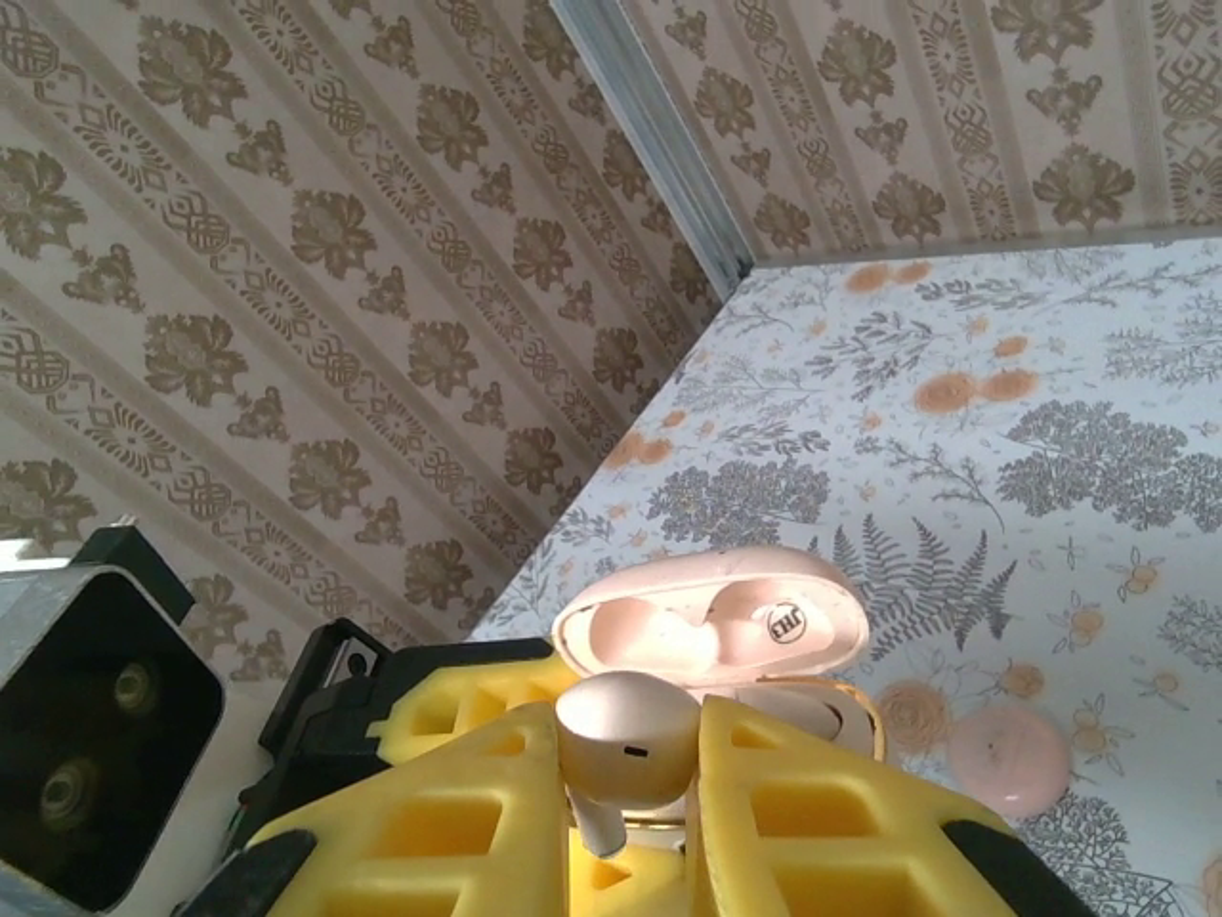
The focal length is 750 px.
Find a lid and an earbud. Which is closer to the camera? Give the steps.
Lid: pixel (732, 616), depth ≈ 12.4 cm
Earbud: pixel (631, 725), depth ≈ 8.1 cm
Depths: 8.1 < 12.4
Closer: earbud
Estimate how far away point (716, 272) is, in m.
0.841
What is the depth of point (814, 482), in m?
0.532
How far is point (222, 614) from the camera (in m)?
0.573
